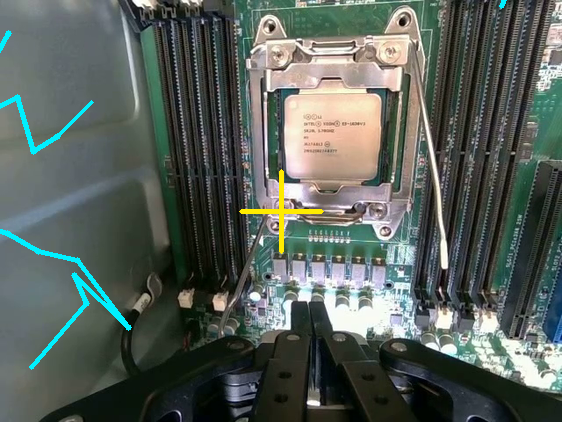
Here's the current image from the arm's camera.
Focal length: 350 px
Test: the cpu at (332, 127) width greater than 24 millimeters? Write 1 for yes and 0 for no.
1

